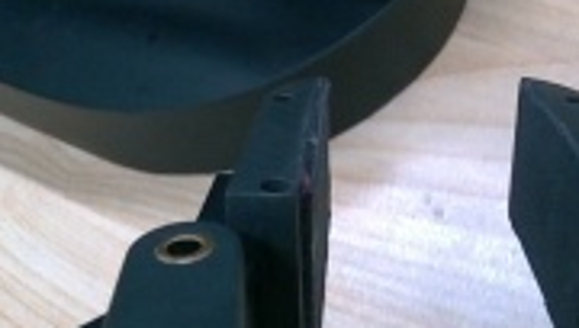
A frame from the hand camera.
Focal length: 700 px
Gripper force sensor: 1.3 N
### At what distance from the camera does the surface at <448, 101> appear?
The camera is 7.2 in from the surface at <448, 101>.

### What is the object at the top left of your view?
A dark, rounded tray or pan.

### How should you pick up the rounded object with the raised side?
Grip its rim gently and keep it level.

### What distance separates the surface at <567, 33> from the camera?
I'd estimate 7.2 in.

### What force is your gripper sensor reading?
1.3 N

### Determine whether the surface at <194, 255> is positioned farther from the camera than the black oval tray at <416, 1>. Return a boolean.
false

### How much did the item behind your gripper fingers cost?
Can't tell from a photo.

